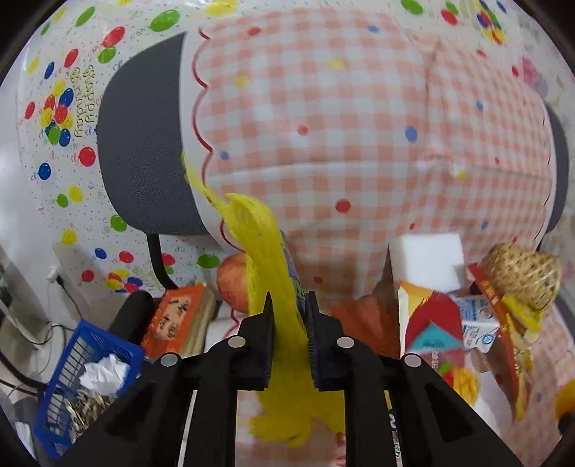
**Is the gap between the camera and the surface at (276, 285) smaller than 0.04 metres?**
No

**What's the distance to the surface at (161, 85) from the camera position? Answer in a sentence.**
From the viewpoint of this photo, the surface at (161, 85) is 0.169 metres away.

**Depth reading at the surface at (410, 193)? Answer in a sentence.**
Measured from the camera, the surface at (410, 193) is 0.196 metres away.

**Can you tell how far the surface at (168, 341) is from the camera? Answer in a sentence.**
The distance between the lens and the surface at (168, 341) is 0.192 metres.

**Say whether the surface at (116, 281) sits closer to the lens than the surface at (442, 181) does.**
No

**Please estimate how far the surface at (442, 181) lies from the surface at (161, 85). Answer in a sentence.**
A straight line from the surface at (442, 181) to the surface at (161, 85) would be 0.328 metres long.

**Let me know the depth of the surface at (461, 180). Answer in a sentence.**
The z-distance from the camera to the surface at (461, 180) is 0.187 metres.

